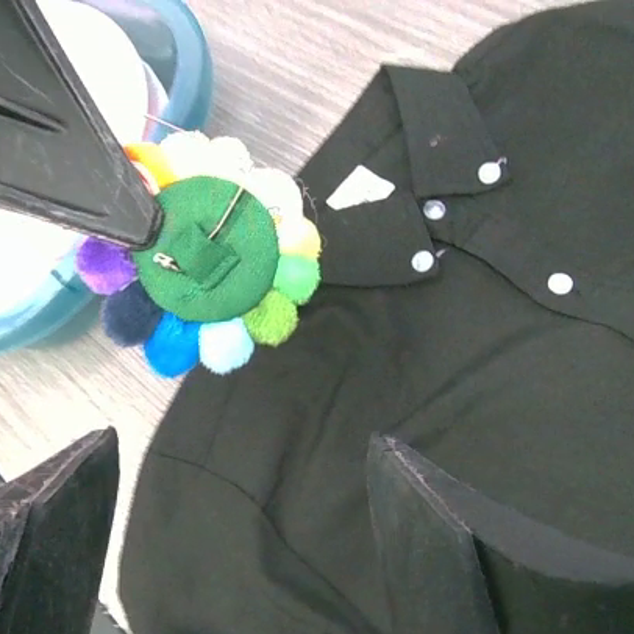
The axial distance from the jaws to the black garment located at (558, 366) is 11.5 cm.
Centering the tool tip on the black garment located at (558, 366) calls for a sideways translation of 15.5 cm to the right.
